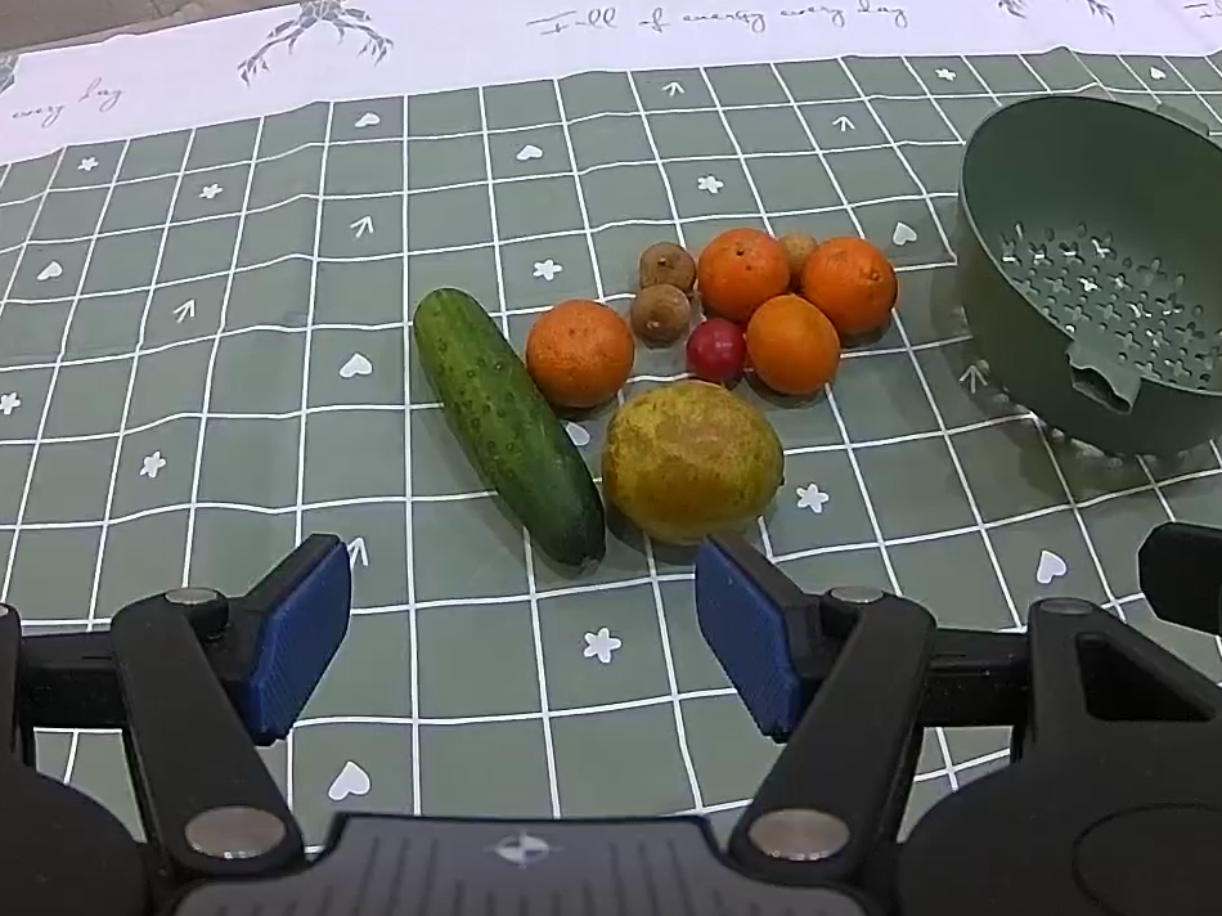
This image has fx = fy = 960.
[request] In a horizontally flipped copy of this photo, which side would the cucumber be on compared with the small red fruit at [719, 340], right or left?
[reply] right
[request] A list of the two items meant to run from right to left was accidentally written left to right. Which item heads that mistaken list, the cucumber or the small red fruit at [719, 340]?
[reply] the cucumber
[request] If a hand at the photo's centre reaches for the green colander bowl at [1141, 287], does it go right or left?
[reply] right
